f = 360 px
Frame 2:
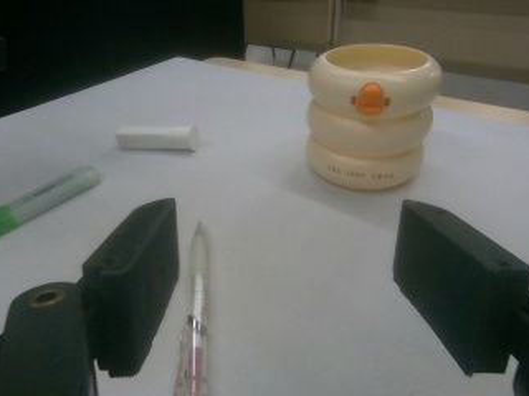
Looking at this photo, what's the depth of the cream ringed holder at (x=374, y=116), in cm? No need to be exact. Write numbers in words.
twenty-six centimetres

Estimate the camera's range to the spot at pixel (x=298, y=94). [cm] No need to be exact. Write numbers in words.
fifty centimetres

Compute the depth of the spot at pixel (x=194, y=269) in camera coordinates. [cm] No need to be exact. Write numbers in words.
twenty-four centimetres

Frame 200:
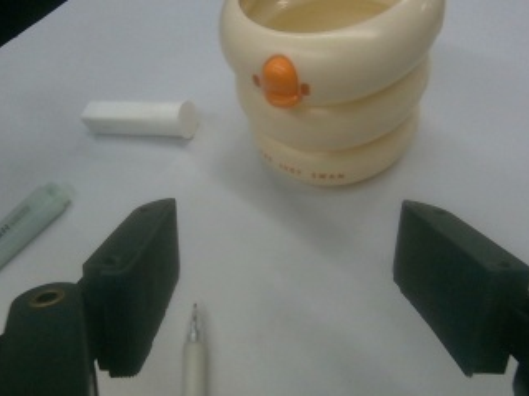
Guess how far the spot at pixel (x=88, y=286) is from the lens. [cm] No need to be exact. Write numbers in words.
seven centimetres

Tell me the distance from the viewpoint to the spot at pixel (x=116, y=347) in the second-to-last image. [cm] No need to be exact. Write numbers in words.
seven centimetres

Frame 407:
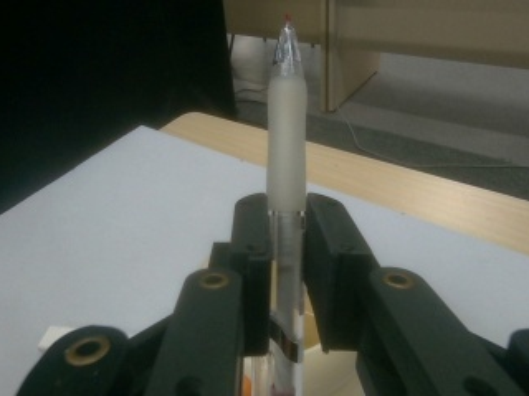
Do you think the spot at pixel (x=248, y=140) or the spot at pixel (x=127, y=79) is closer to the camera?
the spot at pixel (x=248, y=140)

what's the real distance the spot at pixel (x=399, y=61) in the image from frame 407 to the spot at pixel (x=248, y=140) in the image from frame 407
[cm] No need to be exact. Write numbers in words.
two hundred six centimetres

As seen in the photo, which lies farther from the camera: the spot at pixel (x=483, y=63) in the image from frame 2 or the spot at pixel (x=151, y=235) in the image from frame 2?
the spot at pixel (x=483, y=63) in the image from frame 2

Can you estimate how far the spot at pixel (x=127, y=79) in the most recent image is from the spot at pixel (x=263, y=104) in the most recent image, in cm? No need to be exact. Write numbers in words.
one hundred forty-three centimetres

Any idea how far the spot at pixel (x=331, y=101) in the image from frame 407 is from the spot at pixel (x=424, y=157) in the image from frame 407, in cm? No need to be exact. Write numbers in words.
fifty-six centimetres

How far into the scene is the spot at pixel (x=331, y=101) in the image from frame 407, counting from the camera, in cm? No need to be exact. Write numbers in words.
one hundred eighty-five centimetres

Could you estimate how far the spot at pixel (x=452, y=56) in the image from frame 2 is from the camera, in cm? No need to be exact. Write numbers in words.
one hundred fifty-four centimetres

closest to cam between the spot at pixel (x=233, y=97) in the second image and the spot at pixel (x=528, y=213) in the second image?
the spot at pixel (x=528, y=213) in the second image

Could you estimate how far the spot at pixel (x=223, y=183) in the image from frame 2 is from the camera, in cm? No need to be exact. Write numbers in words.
thirty-three centimetres

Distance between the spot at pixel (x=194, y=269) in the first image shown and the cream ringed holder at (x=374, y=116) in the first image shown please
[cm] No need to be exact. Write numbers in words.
seventeen centimetres

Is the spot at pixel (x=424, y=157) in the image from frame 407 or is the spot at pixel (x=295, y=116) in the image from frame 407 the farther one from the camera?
the spot at pixel (x=424, y=157) in the image from frame 407

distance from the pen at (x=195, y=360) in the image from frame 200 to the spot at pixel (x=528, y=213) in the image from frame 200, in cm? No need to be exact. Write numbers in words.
nineteen centimetres

